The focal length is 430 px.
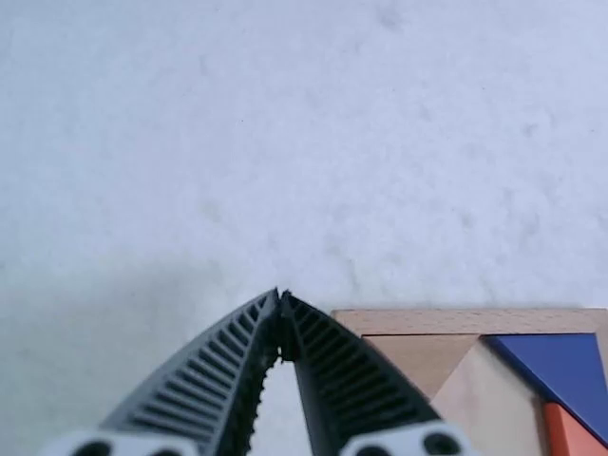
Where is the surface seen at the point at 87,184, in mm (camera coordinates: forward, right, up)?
(167, -84, 17)

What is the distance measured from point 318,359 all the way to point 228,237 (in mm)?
85

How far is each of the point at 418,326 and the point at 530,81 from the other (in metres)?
0.151

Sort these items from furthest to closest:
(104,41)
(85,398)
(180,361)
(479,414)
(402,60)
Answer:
(402,60) → (104,41) → (479,414) → (85,398) → (180,361)

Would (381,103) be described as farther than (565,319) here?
Yes

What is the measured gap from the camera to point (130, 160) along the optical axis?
174 millimetres

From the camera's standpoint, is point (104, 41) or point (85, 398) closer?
point (85, 398)

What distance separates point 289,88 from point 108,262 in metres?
0.108

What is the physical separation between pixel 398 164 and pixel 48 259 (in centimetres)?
14.7

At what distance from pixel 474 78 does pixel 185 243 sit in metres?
0.165

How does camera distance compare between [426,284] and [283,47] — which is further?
[283,47]

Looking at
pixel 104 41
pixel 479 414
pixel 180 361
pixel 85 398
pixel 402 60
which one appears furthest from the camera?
pixel 402 60

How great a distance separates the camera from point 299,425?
0.155 meters

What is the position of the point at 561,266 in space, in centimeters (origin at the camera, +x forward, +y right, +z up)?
(19.6, 11.7, -1.7)

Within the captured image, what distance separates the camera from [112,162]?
0.564ft

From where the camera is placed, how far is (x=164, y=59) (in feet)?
0.626

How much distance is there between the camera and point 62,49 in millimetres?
183

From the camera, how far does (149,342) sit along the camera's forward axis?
0.154 m

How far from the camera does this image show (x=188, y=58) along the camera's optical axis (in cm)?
19.3

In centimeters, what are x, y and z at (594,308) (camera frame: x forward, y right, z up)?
(18.3, 12.3, -3.3)

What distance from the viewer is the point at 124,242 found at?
0.163 m

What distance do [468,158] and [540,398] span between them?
0.108 meters

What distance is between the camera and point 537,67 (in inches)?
9.07
